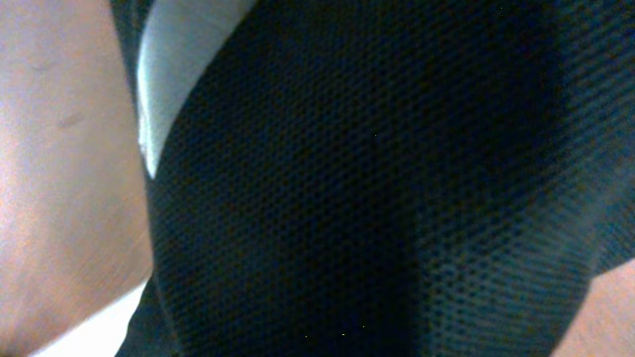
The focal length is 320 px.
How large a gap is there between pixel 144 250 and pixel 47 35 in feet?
0.472

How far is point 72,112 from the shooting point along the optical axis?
0.200m

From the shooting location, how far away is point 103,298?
0.927 feet

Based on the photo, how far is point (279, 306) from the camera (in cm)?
7.3

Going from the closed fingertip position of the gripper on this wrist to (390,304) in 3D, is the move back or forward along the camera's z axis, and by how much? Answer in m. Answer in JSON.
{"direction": "back", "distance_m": 0.027}

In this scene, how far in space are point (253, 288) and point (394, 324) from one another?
3.3 cm

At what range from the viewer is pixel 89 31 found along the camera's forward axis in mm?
168

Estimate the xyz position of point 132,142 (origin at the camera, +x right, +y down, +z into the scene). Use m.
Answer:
(-0.107, -0.021, 0.188)

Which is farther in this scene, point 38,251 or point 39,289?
point 39,289

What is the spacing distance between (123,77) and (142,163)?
0.049 meters

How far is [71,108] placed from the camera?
199mm

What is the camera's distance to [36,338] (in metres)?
0.405

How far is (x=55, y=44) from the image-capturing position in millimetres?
183

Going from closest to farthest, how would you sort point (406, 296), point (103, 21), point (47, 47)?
point (406, 296), point (103, 21), point (47, 47)

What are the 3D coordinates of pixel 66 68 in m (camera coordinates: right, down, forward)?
(-0.145, -0.064, 0.187)

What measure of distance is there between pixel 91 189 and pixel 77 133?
4.2cm

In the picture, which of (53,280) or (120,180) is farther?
(53,280)

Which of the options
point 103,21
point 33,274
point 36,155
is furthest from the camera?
point 33,274

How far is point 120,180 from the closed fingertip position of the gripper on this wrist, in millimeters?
172

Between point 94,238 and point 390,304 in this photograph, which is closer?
point 390,304

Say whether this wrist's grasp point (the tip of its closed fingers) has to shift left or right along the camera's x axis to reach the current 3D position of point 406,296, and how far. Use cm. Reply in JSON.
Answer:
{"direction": "right", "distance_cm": 1.9}

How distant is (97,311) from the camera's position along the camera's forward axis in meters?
0.299

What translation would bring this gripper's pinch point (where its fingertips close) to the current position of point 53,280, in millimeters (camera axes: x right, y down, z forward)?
(-258, 67, 219)

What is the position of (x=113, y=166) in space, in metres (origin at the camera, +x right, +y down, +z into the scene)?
(-0.128, -0.007, 0.204)

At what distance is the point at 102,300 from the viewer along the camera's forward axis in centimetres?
28.5

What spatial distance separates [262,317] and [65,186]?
0.784 ft

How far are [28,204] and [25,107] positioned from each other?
0.102 m
